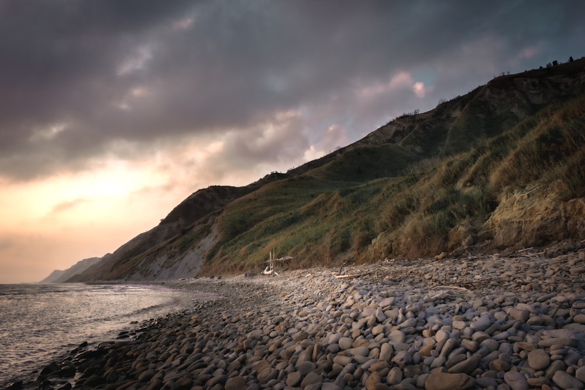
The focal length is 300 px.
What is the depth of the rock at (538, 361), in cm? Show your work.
Edge pixels: (527, 359), (550, 359)
Physical size ~ 19.8 cm
Size in pixels = 550 - 527 = 23 px
Depth = focal length * physical size / size in pixels = 300 * 19.8 / 23 = 258.3 cm
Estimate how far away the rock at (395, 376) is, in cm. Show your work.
Edge pixels: (394, 366), (394, 384)
Physical size ~ 17.4 cm
Size in pixels = 384 - 366 = 18 px
Depth = focal length * physical size / size in pixels = 300 * 17.4 / 18 = 290.0 cm
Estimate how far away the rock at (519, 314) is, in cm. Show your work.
Edge pixels: (508, 312), (529, 316)
Physical size ~ 24.6 cm
Size in pixels = sqrt((529 - 508)**2 + (316 - 312)**2) = 21 px
Depth = focal length * physical size / size in pixels = 300 * 24.6 / 21 = 351.4 cm
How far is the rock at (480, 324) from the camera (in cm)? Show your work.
Edge pixels: (472, 329), (489, 317)
Physical size ~ 23.0 cm
Size in pixels = sqrt((489 - 472)**2 + (329 - 317)**2) = 21 px
Depth = focal length * physical size / size in pixels = 300 * 23.0 / 21 = 328.6 cm
